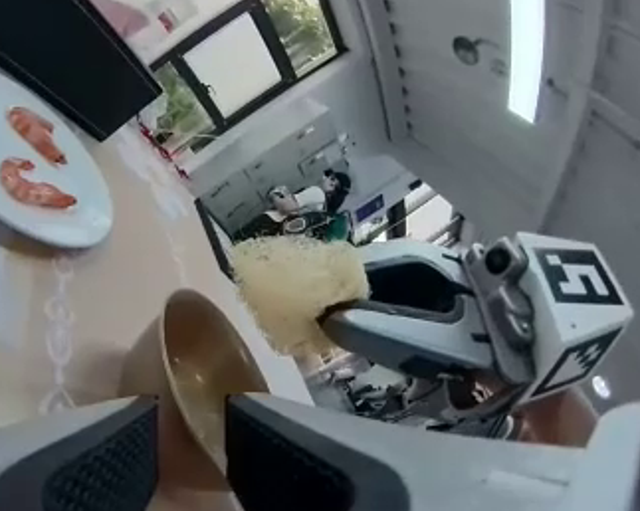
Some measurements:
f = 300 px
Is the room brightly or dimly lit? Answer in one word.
Brightly
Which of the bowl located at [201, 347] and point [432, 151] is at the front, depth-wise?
Comparing the bowl located at [201, 347] and point [432, 151], the smaller distance from the camera belongs to the bowl located at [201, 347].
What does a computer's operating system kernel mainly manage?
Hardware resources and running processes
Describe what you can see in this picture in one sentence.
A tilted view of a room shows a gripper with black-and-white markers holding a pale yellow, fibrous clump near a brownish bowl, with a white plate of shrimp on a table to the left.
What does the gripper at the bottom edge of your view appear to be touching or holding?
A brownish bowl, between its jaws
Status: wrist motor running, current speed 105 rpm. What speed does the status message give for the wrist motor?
105 rpm
